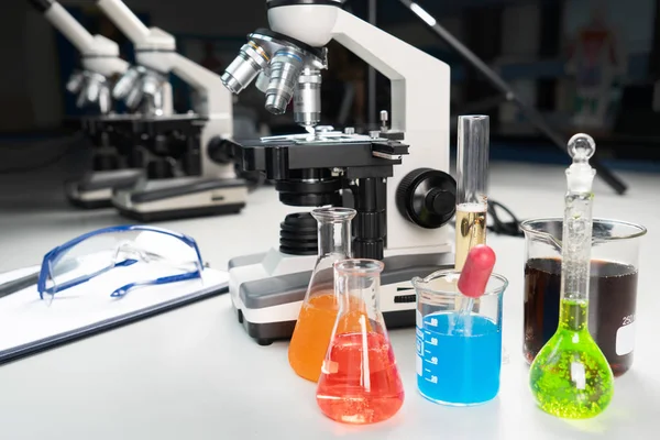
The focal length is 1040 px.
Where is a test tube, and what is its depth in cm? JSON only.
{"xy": [471, 185], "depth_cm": 67.7}
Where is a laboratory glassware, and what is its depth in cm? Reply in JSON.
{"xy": [573, 344], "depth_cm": 57.7}
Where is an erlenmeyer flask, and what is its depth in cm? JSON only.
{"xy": [321, 294], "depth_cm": 66.1}
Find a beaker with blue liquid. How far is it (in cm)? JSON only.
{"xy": [458, 340], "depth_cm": 59.3}
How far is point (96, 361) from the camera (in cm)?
69.3
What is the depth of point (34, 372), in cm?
67.6
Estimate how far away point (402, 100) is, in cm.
77.2
